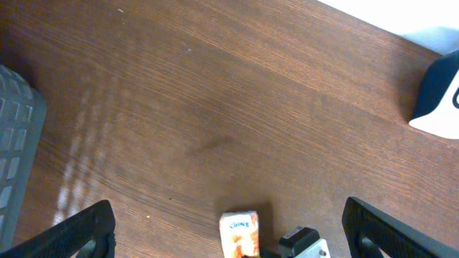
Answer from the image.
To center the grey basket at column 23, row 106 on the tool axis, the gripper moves 26.2 cm to the left and 3.0 cm down.
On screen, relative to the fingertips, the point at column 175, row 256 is lower.
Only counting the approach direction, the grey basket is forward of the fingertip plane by 20.4 cm.
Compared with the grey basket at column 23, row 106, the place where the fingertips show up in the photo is lower.
